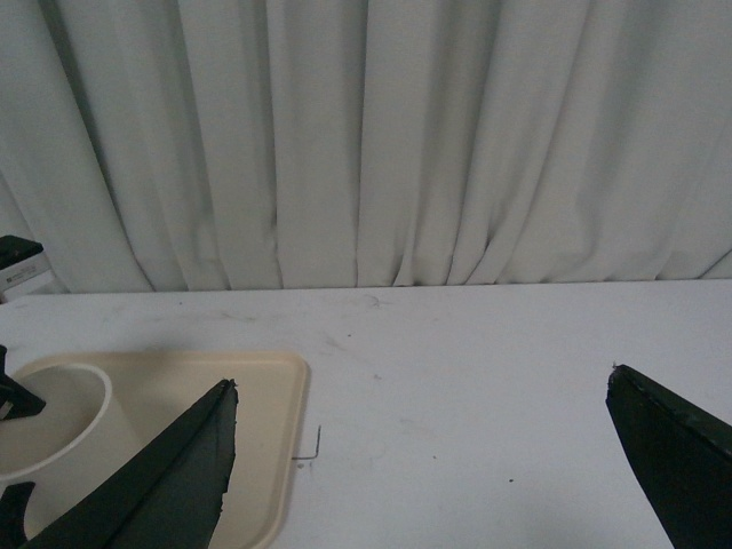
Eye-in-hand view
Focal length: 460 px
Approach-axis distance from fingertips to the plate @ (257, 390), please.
27.0 centimeters along the approach axis.
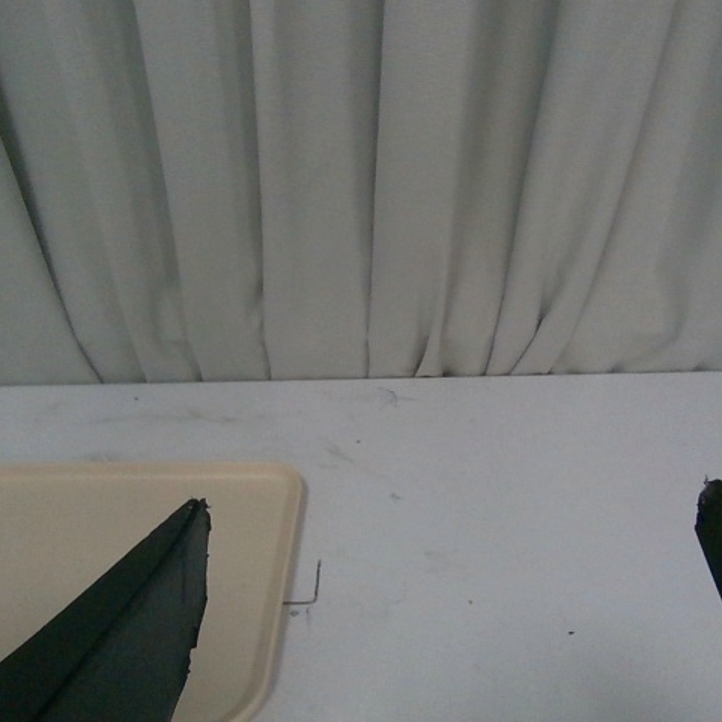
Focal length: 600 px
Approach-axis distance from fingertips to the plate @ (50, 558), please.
22.7 centimeters along the approach axis.
